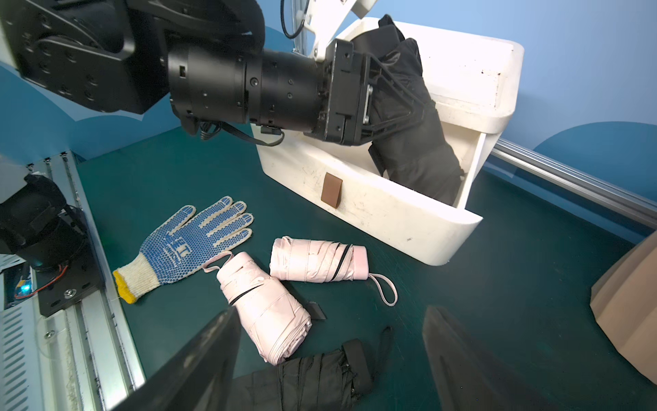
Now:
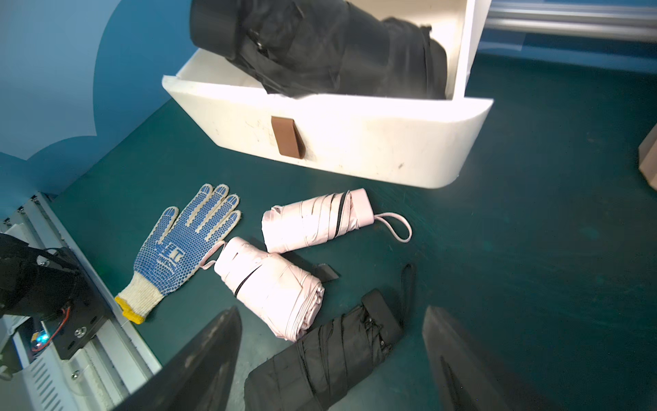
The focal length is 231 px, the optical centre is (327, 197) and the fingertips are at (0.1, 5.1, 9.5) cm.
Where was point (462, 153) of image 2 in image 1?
[455, 245]
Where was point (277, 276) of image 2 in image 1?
[274, 299]
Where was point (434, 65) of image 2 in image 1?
[447, 176]
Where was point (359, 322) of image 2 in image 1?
[337, 364]
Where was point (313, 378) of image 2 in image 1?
[286, 402]
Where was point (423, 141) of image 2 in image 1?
[431, 228]
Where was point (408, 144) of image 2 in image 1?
[420, 226]
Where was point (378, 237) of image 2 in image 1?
[367, 294]
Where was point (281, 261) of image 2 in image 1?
[281, 287]
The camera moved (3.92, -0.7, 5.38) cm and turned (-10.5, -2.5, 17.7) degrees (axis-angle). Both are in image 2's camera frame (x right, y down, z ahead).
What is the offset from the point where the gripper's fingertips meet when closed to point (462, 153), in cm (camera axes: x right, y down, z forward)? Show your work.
In image 1: (455, 245)
Lens distortion: small
Without the rotation = (455, 245) rotated by (10.5, 2.5, -17.7) degrees = (470, 160)
Shift in x = 470 − 462 = 8 px, too small to triangulate
Estimated depth ≈ 17.5 cm
Right of the camera ≈ 10.3 cm
Down from the camera ≈ -3.1 cm
Offset = (right, down, depth) − fingertips = (10.3, -3.1, 17.5) − (0.1, 5.1, 9.5) = (10.2, -8.2, 8.0) cm
Would the fingertips close on that exact spot? no
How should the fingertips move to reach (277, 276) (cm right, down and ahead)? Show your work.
In image 1: (274, 299)
Lens distortion: small
Without the rotation = (274, 299) rotated by (10.5, 2.5, -17.7) degrees = (312, 261)
Shift in x = 312 − 277 = 35 px
Pixels from centre = 312 − 327 = -15 px
Depth = (focal length × move right − pixels from centre × move ahead) / shift = (231 × 3.92 − (-15) × 5.38) / 35 = (905.52 − (-80.7)) / 35 = 986.22 / 35 = 28.2 cm
Right of the camera ≈ -6.1 cm
Down from the camera ≈ 9.0 cm
Offset = (right, down, depth) − fingertips = (-6.1, 9.0, 28.2) − (0.1, 5.1, 9.5) = (-6.2, 3.9, 18.7) cm
Would the fingertips close on that exact spot? no
